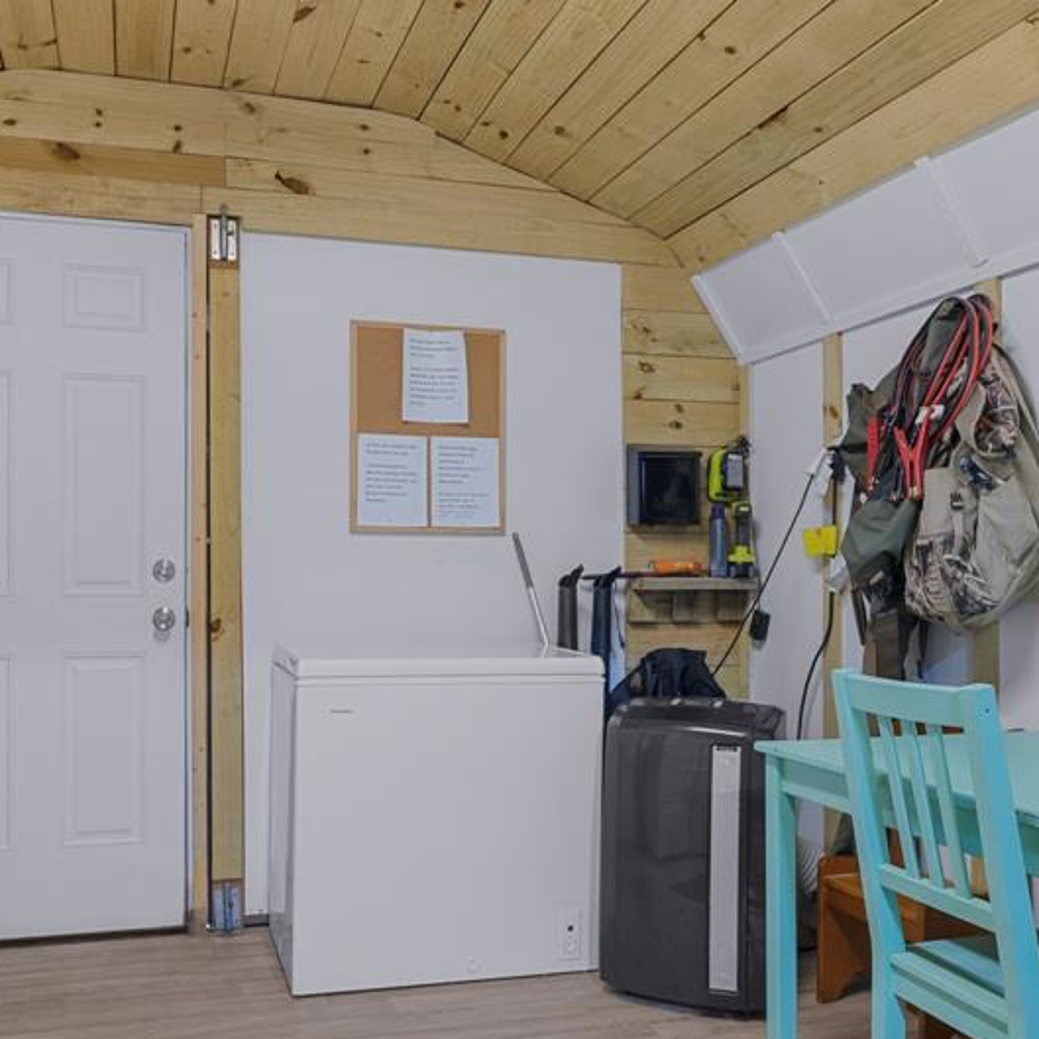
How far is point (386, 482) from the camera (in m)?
3.53
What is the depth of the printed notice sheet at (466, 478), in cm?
359.0
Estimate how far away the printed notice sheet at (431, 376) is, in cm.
358.2
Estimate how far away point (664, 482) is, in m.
3.69
